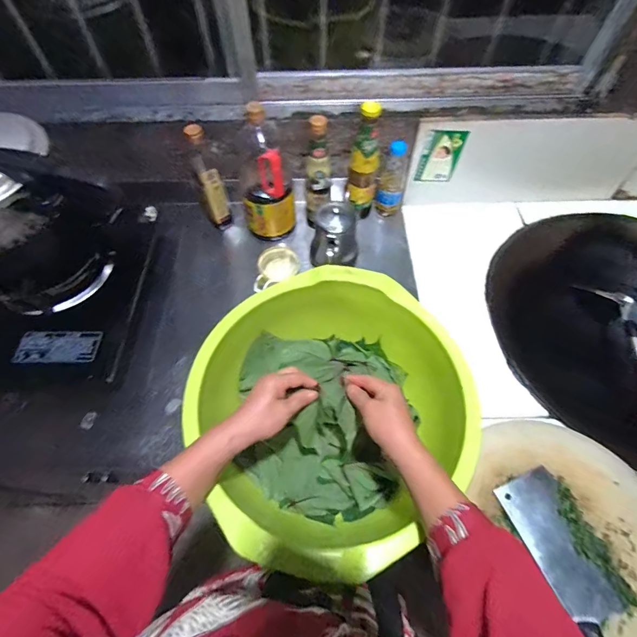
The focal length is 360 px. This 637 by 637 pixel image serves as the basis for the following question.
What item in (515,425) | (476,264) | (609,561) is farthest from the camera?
(476,264)

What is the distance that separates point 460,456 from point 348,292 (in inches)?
11.41

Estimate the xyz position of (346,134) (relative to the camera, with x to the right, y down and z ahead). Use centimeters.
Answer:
(6.4, -42.2, 82.3)

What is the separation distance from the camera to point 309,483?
0.58 m

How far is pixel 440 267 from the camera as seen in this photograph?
853 millimetres

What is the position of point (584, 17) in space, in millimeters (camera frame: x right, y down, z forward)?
(493, -558, 666)

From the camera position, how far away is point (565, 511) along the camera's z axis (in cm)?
54.4

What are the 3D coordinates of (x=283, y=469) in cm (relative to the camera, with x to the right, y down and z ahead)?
(-5.7, 24.2, 57.8)

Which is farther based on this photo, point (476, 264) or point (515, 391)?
point (476, 264)

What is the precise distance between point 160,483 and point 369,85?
817mm

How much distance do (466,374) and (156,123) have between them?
31.26 inches

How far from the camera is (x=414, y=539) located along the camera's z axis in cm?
40.2

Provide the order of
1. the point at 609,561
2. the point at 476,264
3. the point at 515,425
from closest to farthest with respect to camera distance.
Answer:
the point at 609,561 → the point at 515,425 → the point at 476,264

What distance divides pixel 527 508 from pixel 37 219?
0.88 metres

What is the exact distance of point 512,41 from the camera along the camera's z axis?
716mm

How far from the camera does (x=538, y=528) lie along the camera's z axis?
21.31 inches

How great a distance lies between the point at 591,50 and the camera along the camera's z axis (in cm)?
69.9

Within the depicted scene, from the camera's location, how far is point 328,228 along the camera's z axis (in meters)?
0.73

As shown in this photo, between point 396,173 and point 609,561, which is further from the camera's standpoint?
point 396,173

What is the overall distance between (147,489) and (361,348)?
1.391 feet

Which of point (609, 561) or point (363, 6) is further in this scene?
point (363, 6)

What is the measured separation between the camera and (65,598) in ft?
0.93

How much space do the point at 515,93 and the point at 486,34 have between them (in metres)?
0.13
